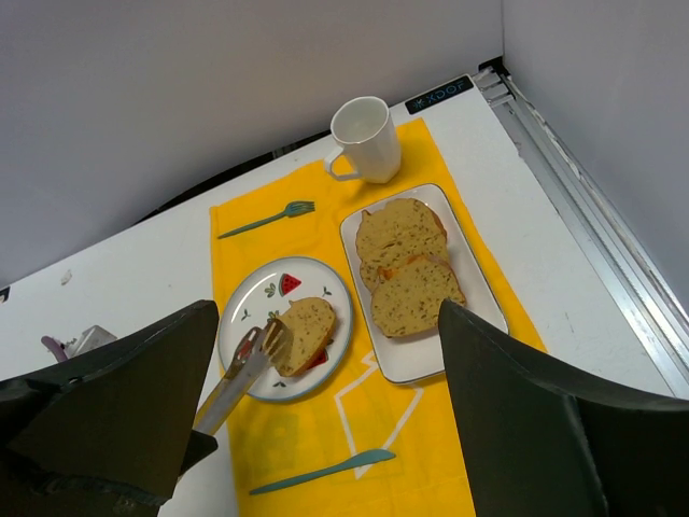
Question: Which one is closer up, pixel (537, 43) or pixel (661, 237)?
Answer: pixel (661, 237)

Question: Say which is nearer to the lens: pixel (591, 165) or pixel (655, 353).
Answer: pixel (655, 353)

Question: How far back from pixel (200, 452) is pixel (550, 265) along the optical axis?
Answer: around 3.6 in

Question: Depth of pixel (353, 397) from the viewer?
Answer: around 20.5 in

